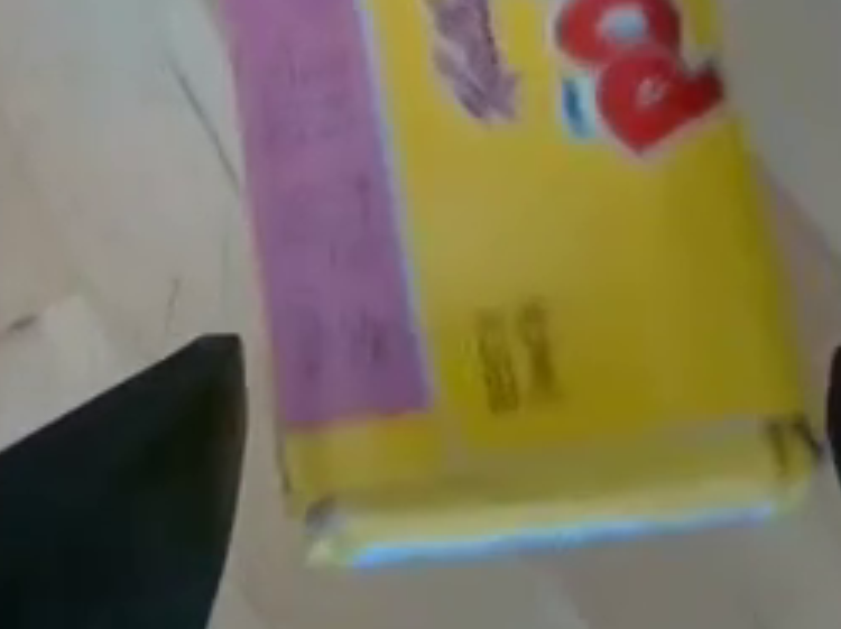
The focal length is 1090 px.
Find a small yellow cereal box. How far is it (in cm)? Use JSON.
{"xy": [536, 358], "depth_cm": 7.9}
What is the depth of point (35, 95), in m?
0.213
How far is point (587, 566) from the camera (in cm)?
19.3
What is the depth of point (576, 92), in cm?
8.4
